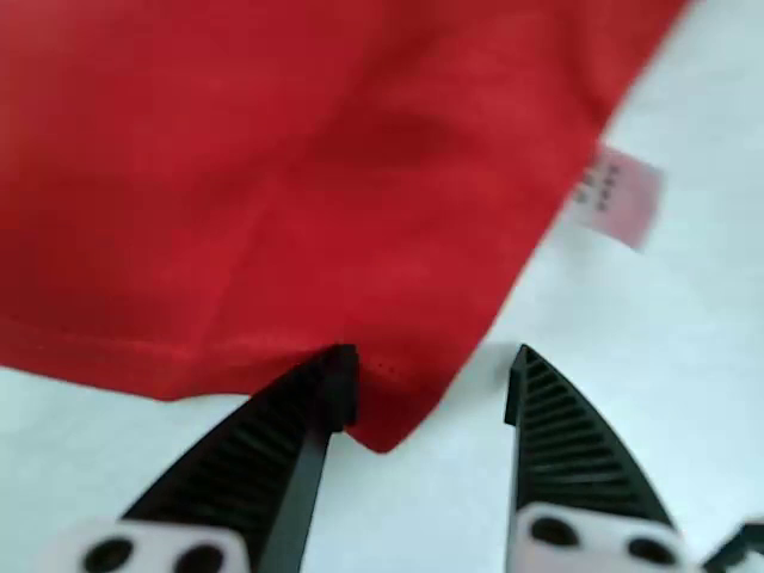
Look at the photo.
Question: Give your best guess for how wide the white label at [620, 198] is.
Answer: Close to 0.018 m.

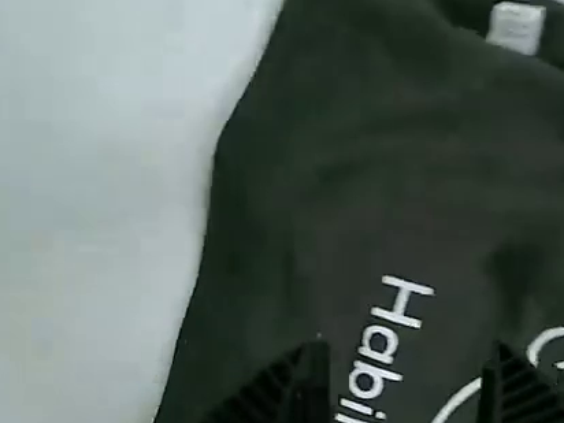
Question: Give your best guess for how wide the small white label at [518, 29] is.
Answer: Close to 0.018 m.

